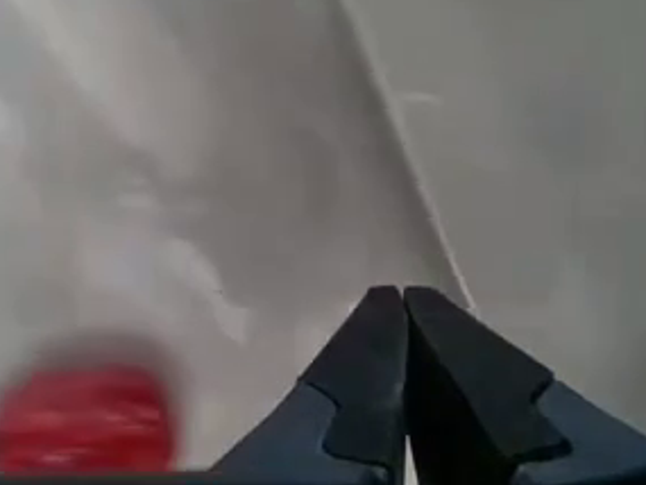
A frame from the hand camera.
[request] is pixel (304, 456) nearer to camera compared to pixel (286, 225)
(yes/no)
[reply] Yes.
[request] What distance separates pixel (182, 266) from pixel (284, 252)? Answer in mm. Roughly is fine. Use a full sentence.
[reply] Between pixel (182, 266) and pixel (284, 252), the distance is 21 mm.
[request] Estimate how far from the lens pixel (155, 105) is. Answer in mm. Roughly is fine. Use a full sentence.
[reply] From where the picture was taken, pixel (155, 105) is about 149 mm away.
[request] What's the distance to pixel (64, 128) from the camera position? Answer in mm. Roughly is fine. Use a full sentence.
[reply] Judging by eye, pixel (64, 128) is 149 mm from the camera.
